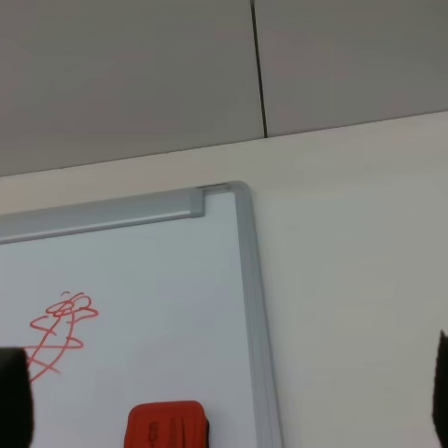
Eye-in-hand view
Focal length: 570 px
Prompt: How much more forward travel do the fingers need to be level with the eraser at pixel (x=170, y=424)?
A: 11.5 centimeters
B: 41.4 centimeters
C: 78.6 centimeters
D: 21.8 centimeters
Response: D

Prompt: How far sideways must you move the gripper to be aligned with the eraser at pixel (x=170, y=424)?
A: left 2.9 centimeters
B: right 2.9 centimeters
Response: A

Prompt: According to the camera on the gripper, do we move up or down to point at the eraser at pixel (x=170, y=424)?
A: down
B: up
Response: A

